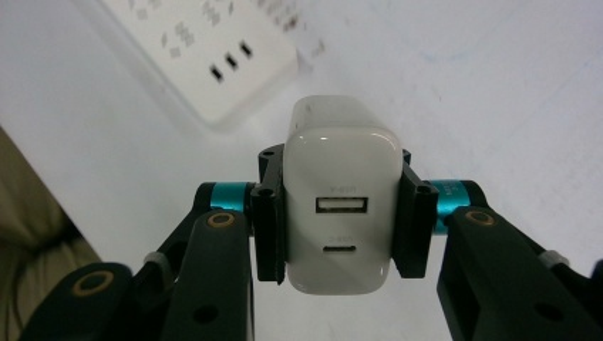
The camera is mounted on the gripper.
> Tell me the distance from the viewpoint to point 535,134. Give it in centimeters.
Approximately 24.5 cm.
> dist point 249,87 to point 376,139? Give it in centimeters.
Approximately 16.0 cm.
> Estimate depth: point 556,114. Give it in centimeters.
Approximately 24.7 cm.
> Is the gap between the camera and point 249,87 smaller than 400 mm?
Yes.
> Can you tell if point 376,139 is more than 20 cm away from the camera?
No.
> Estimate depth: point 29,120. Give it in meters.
Approximately 0.254 m.
